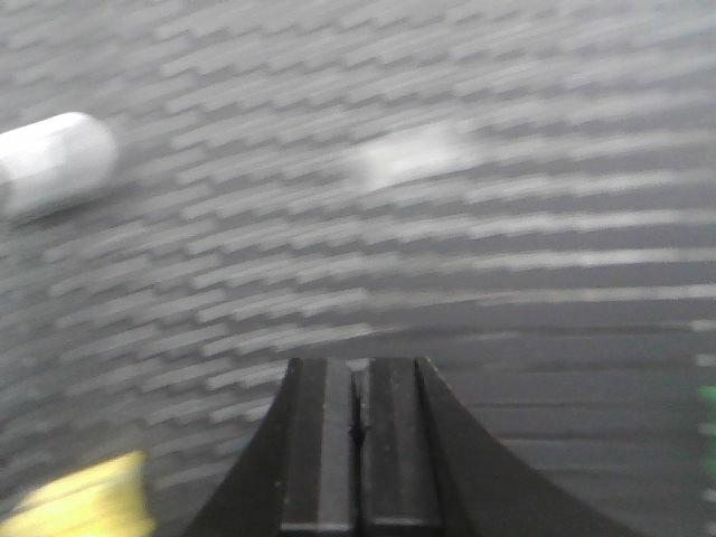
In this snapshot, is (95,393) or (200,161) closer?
(200,161)

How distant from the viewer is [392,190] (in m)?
0.251

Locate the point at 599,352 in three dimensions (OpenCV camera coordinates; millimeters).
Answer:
(102, 43, 240)

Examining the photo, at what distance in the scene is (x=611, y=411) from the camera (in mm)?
241

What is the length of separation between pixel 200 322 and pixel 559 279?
0.543 feet

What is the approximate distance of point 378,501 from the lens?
0.075 metres

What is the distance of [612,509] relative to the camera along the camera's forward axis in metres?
0.251

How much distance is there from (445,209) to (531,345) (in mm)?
71

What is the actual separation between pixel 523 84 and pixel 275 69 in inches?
4.19

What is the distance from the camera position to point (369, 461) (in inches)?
3.21

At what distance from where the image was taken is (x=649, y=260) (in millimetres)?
235

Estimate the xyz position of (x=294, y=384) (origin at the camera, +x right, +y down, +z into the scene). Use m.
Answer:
(-0.012, 0.024, 0.099)

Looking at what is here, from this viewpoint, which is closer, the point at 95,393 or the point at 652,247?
the point at 652,247

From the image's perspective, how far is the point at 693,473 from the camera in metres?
0.241

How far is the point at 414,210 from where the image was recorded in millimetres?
253

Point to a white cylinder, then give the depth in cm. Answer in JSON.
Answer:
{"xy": [56, 162], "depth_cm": 22.4}

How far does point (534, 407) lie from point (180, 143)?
0.643ft
